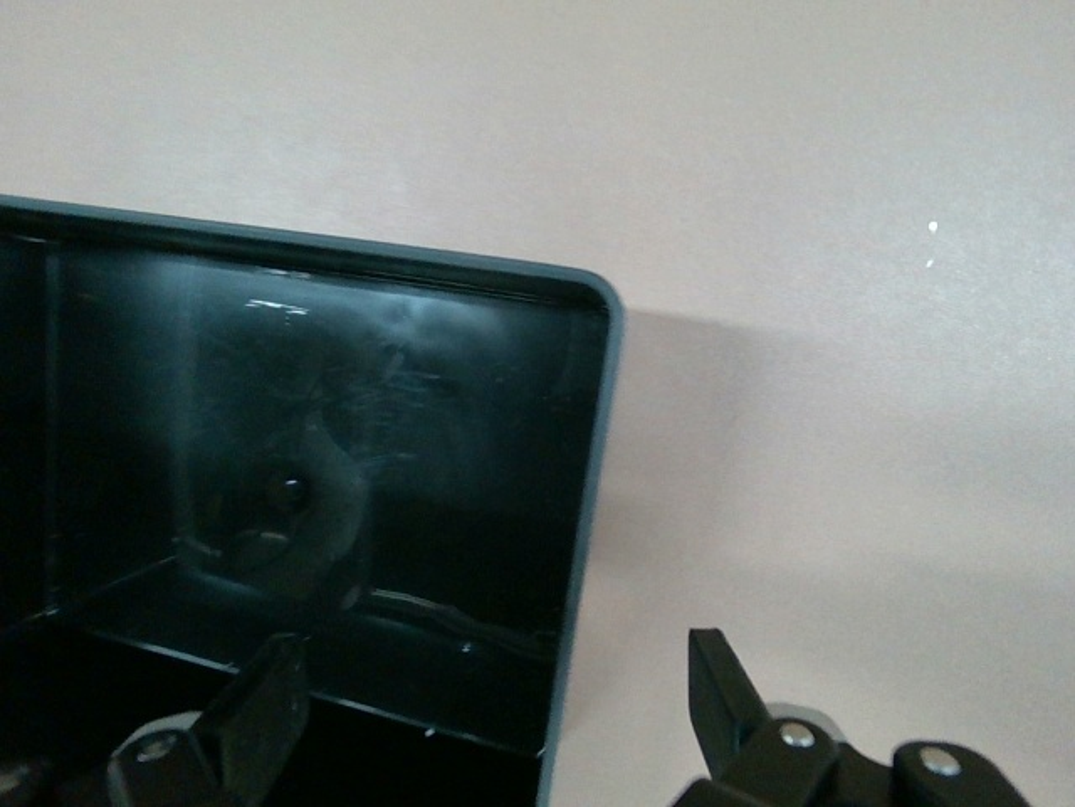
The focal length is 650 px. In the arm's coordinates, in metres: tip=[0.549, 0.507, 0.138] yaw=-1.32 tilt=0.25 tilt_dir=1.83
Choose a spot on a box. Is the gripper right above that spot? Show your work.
Box: at (333, 441)
Going straight down, the gripper lands at: (587, 503)
Gap right in the picture ≈ -0.127 m
Gap up in the picture ≈ 0.025 m
Picture right, in the arm's axes = (cos(yaw), sin(yaw)) = (cos(-1.32), sin(-1.32)) = (0.248, -0.969)
Picture up, in the arm's axes = (-sin(yaw), cos(yaw)) = (0.969, 0.248)
Move = gap right × picture right + gap up × picture up = -0.127 × (0.248, -0.969) + 0.025 × (0.969, 0.248) = (-0.007, 0.129) m
Goal = tip + move = (0.549, 0.507) + (-0.007, 0.129) = (0.542, 0.636) m
Distance to move = √((-0.007)² + 0.129²) = 0.129 m
Lined up (within 0.02 m)? 0.129 ≥ 0.02, so no
